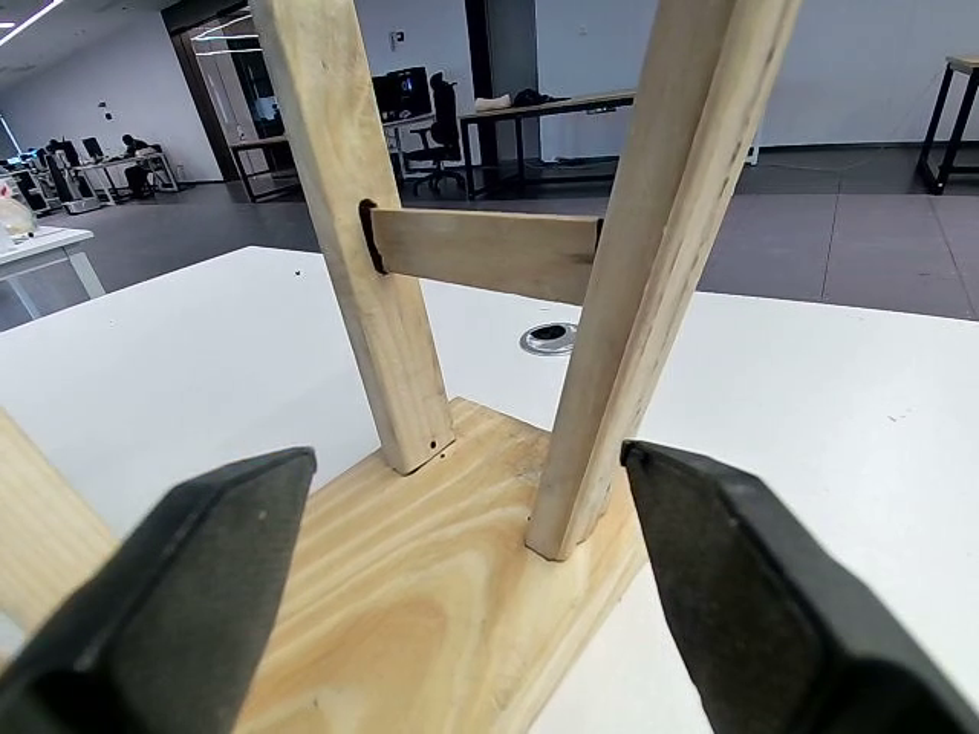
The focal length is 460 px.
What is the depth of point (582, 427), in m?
0.155
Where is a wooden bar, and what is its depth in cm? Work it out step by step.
Location: (539, 256)
Endpoints: (482, 287), (486, 213)
Span in the image = √((486 − 482)² + (287 − 213)²) = 74 px
Physical span ≈ 2.6 cm
Distance from the camera = focal length × physical span ÷ span in the image = 460 × 2.6 ÷ 74 = 16.2 cm
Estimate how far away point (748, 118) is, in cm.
10.2
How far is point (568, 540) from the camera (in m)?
0.184
